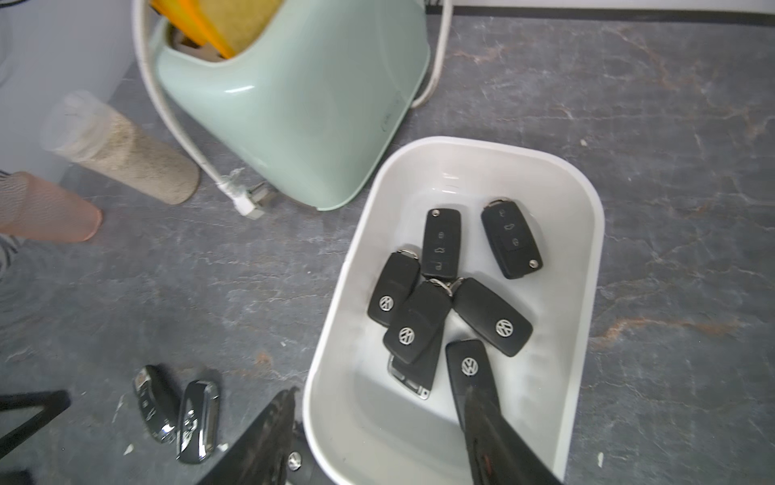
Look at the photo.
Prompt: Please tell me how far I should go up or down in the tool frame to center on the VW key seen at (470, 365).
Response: Down: 92 millimeters

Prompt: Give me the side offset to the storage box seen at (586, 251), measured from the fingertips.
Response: Right: 138 millimeters

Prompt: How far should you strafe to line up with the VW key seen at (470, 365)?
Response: Right: 72 millimeters

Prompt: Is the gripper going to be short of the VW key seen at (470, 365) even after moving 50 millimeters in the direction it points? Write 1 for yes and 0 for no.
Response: 1

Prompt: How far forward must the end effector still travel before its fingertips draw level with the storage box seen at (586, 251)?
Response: 98 millimeters

